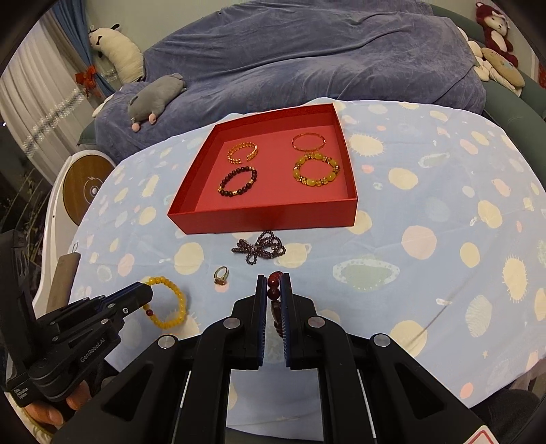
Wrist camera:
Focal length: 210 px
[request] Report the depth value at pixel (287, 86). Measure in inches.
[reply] 28.8 inches
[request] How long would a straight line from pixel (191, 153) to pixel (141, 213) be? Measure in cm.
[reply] 18.2 centimeters
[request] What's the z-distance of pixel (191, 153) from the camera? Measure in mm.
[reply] 445 millimeters
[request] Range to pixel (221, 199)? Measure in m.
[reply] 0.322 meters
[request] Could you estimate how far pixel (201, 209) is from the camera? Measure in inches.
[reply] 12.7 inches
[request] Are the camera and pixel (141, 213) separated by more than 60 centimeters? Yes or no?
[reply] no
